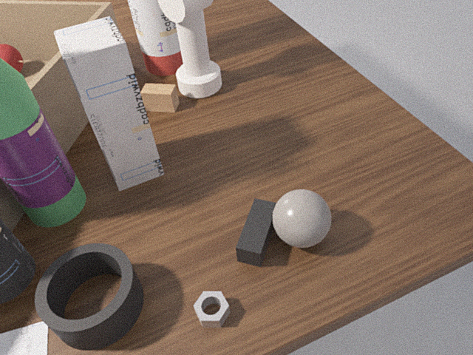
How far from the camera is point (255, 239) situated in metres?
0.456

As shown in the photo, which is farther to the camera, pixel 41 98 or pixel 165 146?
pixel 165 146

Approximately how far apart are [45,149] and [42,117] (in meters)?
0.037

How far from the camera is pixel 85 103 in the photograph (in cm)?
45.4

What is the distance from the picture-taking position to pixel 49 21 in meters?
0.747

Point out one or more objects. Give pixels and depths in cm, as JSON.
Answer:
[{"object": "block", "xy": [256, 233], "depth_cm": 46.2}, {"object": "ball", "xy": [301, 218], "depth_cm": 43.3}]

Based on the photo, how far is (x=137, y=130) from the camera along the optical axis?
507mm

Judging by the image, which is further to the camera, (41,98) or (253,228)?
(41,98)

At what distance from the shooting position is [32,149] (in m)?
0.444

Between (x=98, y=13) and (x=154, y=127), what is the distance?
220 millimetres

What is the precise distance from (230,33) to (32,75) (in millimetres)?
403

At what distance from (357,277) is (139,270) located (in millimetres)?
249

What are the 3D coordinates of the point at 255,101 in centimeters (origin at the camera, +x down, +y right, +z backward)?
(-12.7, 3.2, -67.9)

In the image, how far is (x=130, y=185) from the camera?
56.2 cm

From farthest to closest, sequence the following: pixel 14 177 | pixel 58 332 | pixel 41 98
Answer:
pixel 41 98, pixel 14 177, pixel 58 332

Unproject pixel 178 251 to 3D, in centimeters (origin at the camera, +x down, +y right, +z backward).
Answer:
(8.9, -7.0, -48.7)

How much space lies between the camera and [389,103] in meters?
0.651

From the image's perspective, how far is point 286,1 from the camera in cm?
277.4
